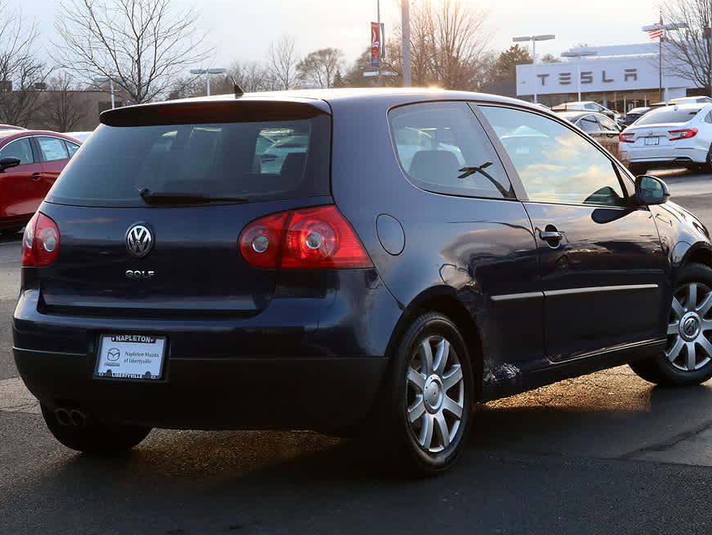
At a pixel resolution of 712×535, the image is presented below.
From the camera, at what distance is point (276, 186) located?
4.67 m

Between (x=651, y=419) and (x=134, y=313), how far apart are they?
8.98ft

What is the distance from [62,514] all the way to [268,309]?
3.69 feet

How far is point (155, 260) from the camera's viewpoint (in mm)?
4721

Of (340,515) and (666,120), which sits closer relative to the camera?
(340,515)

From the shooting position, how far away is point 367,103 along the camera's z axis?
5063 millimetres

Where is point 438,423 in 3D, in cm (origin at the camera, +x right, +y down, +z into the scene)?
(35, 65, 502)

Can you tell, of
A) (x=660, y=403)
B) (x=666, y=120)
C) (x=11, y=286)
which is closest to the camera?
(x=660, y=403)

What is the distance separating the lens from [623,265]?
610 centimetres

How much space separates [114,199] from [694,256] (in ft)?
11.6

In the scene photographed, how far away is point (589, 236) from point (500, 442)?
1117 mm

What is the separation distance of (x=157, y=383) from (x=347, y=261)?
0.86m

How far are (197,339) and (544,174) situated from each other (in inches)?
83.6

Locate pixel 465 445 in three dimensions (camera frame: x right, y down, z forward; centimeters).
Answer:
(48, 77, 523)

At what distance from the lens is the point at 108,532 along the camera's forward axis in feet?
14.4

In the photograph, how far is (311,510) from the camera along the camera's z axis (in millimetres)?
4593

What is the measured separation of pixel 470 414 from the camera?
5201mm

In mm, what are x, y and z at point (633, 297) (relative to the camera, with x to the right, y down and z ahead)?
(1431, 155, 6183)

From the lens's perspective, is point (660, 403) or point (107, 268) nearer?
point (107, 268)

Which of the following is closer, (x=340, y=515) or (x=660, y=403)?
(x=340, y=515)

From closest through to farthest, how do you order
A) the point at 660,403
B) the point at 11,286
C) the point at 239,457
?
1. the point at 239,457
2. the point at 660,403
3. the point at 11,286

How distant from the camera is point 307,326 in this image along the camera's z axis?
4.50 metres

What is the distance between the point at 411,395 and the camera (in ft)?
16.1
